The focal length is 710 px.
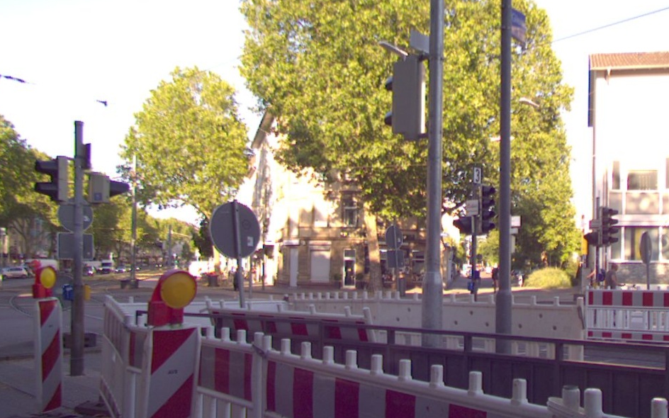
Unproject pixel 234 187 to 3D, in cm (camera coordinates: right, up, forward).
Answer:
(-875, 187, 6688)

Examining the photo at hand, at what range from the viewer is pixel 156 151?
61873mm

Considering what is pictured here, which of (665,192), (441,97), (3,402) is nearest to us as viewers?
(441,97)

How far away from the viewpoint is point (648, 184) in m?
41.4

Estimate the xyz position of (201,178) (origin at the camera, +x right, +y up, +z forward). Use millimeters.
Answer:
(-10860, 2371, 62322)

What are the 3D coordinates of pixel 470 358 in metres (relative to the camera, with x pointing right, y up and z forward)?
(1.26, -1.35, 6.40)

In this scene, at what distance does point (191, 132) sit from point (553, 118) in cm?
2974

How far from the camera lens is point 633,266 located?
36.0 metres

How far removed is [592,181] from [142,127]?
40.7m

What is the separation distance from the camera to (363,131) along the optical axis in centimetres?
3525

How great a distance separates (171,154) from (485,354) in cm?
5653

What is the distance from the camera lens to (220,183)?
61306 millimetres

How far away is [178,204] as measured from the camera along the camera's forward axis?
67.2 meters

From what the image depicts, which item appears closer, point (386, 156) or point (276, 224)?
point (386, 156)

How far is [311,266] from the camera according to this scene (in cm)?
5484

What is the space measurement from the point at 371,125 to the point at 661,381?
86.1ft

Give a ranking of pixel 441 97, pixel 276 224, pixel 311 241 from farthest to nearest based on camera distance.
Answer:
pixel 276 224 > pixel 311 241 > pixel 441 97

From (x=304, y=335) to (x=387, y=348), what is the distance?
105cm

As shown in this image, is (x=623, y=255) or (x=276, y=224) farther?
(x=276, y=224)

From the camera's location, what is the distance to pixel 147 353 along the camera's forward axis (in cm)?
518

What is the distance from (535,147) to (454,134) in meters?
11.2

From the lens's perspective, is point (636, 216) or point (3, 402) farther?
point (636, 216)

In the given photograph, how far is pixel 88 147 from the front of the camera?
1018cm
